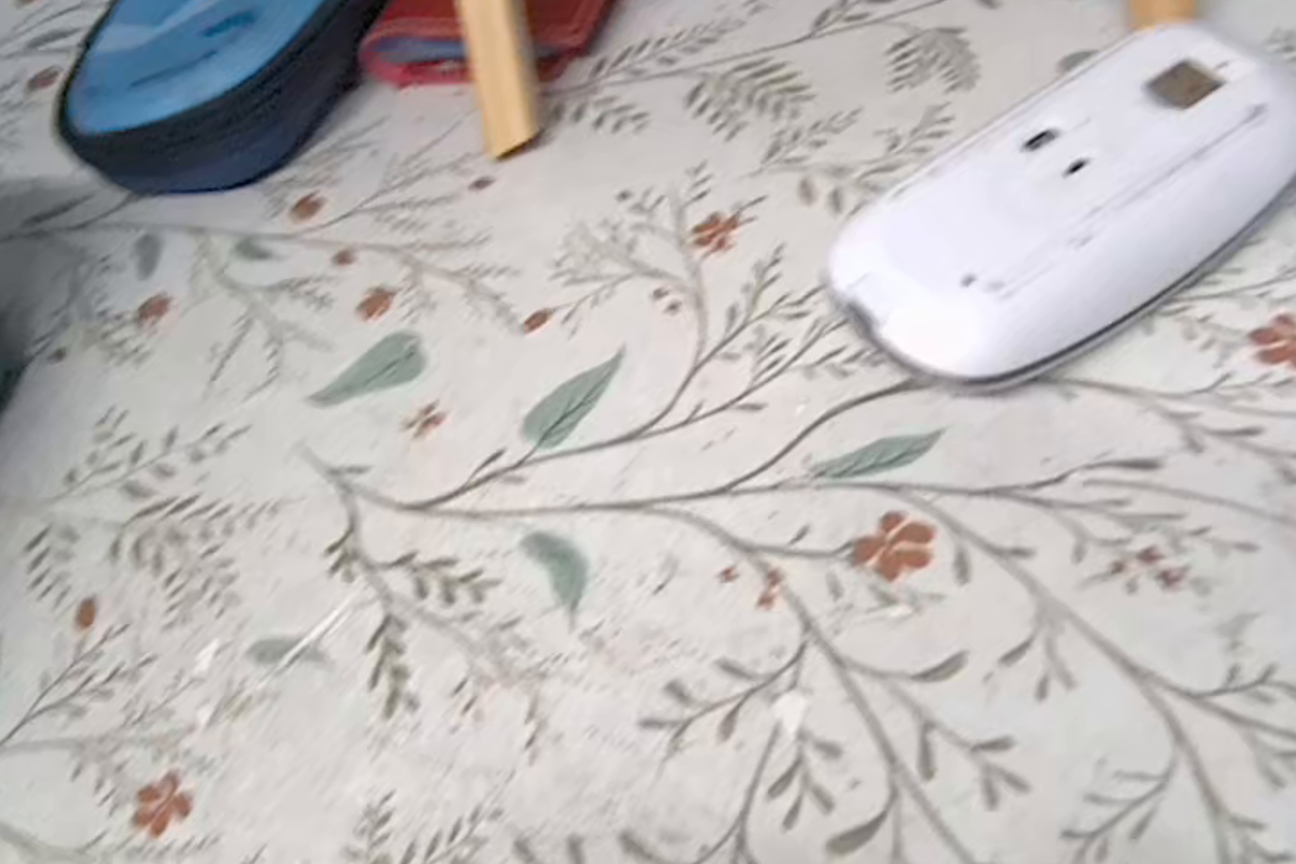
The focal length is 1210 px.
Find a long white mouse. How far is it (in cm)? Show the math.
Location: (1096, 199)
Endpoints: (871, 339), (1293, 73)
Size in pixels = √((1293 - 871)² + (339 - 73)²) = 499 px
Real size ≈ 10.7 cm
Distance = focal length × real size / size in pixels = 1210 × 10.7 / 499 = 25.9 cm
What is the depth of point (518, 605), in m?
0.265
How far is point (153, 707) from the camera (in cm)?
27.5
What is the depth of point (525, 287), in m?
0.324
